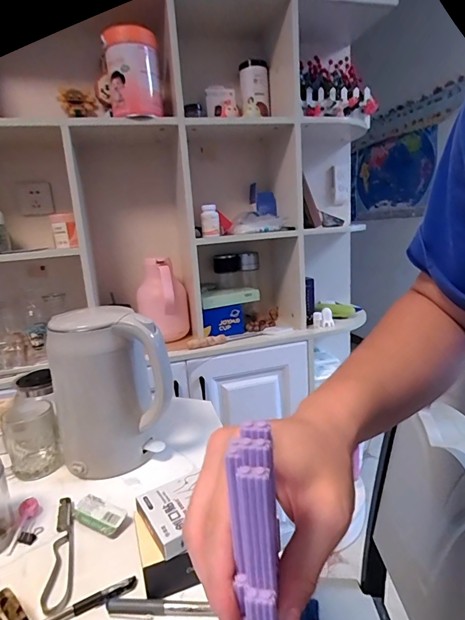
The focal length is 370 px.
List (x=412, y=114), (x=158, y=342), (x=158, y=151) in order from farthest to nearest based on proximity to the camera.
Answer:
1. (x=412, y=114)
2. (x=158, y=151)
3. (x=158, y=342)

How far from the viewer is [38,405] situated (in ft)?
2.08

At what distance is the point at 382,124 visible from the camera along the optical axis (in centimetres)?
237.0

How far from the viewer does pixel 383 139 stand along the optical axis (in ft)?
7.84

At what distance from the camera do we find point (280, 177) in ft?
3.48

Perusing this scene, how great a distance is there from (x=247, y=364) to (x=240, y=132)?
690 mm

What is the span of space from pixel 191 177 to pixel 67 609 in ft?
3.10

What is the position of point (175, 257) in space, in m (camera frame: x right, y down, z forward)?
(-0.203, -0.186, 1.318)

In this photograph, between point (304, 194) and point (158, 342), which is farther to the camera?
point (304, 194)

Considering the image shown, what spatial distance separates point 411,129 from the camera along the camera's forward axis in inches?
90.44

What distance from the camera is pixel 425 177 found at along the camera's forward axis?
2247 mm

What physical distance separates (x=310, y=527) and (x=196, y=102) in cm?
108.4

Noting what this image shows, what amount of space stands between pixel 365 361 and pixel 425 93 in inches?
97.41

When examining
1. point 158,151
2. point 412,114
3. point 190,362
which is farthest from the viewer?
point 412,114

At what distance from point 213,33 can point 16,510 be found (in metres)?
1.14

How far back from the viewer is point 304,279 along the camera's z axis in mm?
1109

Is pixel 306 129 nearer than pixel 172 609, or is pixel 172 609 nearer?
pixel 172 609

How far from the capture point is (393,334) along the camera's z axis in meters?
0.33

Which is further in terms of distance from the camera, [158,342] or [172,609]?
[158,342]

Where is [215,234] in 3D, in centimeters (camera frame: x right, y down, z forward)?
(-4.8, -21.1, 103.4)

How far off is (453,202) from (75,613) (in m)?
0.52

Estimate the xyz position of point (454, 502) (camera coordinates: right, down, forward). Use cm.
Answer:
(28.9, 25.1, 48.4)

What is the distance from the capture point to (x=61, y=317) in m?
0.59
